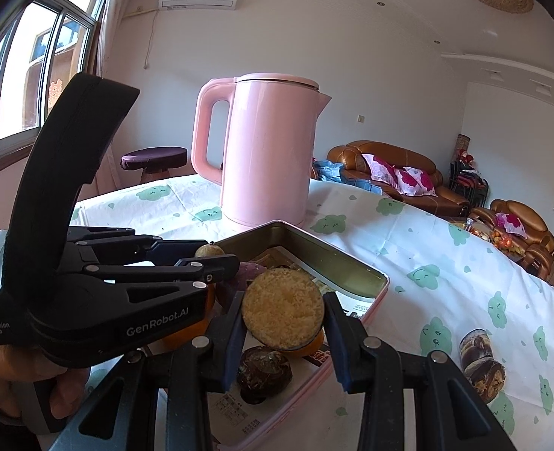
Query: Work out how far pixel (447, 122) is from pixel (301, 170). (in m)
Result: 4.346
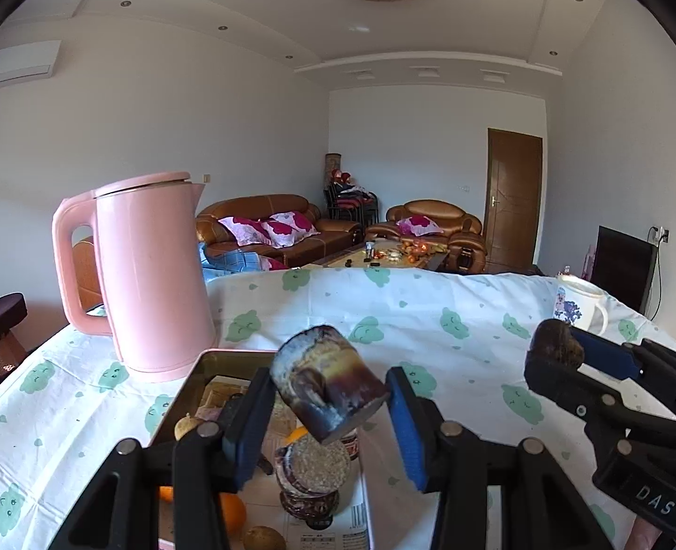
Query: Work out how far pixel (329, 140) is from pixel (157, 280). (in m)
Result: 4.907
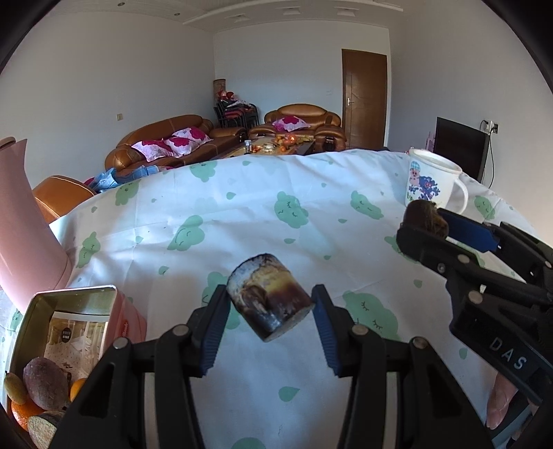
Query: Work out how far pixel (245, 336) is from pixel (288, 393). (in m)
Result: 0.057
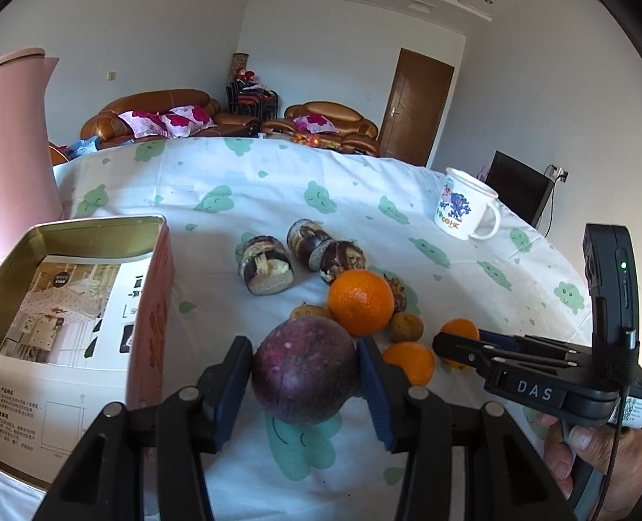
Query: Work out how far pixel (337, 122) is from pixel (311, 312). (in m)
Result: 3.784
